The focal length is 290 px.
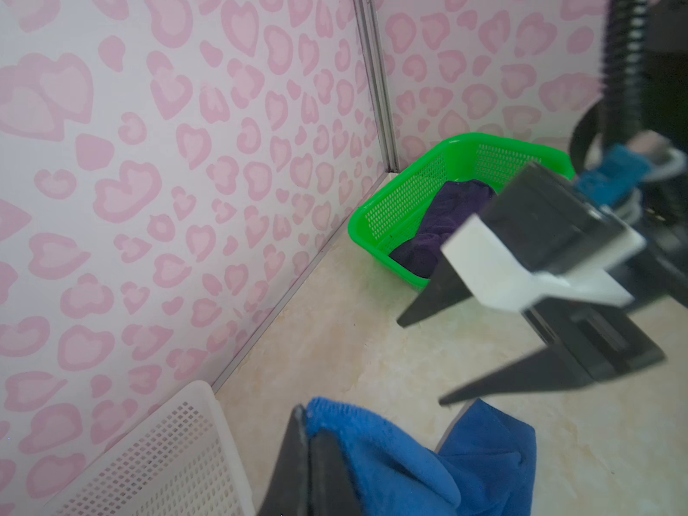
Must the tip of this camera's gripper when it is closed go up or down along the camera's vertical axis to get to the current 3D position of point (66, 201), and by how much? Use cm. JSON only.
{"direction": "up", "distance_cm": 12.1}

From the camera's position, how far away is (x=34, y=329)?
0.34 m

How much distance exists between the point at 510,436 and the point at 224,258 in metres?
0.52

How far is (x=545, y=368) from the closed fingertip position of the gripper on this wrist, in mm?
135

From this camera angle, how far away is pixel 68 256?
0.35m

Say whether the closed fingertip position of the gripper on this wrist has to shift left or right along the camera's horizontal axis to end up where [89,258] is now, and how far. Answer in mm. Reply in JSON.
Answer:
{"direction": "left", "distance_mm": 351}

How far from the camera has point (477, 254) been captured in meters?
0.12

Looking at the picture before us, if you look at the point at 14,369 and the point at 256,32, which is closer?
the point at 14,369

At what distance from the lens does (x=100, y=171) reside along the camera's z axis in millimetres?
357

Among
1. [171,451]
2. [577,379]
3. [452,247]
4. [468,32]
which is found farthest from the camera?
[468,32]

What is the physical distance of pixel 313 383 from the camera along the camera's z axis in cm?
52.4

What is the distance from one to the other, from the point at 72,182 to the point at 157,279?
176mm

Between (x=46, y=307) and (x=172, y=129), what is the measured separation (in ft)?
0.96

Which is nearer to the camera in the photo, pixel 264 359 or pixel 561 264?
pixel 561 264

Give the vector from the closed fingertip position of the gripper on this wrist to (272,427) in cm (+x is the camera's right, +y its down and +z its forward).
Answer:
(-11.3, 22.5, 39.8)

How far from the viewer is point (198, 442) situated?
19.22 inches

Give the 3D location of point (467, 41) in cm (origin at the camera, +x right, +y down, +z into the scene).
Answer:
(24.0, -40.1, 60.8)

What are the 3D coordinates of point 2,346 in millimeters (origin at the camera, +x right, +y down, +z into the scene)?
(-437, 106, 315)

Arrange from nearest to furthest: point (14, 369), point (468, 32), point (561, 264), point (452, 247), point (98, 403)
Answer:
point (561, 264) < point (452, 247) < point (14, 369) < point (98, 403) < point (468, 32)

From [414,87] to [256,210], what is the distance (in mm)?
478

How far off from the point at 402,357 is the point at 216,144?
18.57 inches

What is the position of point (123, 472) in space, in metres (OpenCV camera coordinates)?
(-0.364, 0.331, 0.433)

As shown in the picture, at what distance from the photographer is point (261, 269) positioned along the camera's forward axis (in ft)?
2.04

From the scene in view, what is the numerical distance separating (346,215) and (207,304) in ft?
1.43

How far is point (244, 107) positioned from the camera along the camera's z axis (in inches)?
19.57

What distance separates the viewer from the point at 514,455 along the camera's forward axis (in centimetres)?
39.0

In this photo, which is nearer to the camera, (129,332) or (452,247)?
(452,247)
